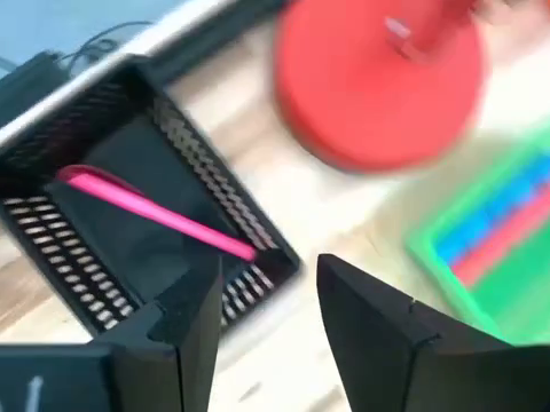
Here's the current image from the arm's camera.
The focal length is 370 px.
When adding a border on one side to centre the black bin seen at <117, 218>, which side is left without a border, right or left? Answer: right
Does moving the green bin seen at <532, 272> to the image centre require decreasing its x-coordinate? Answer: yes
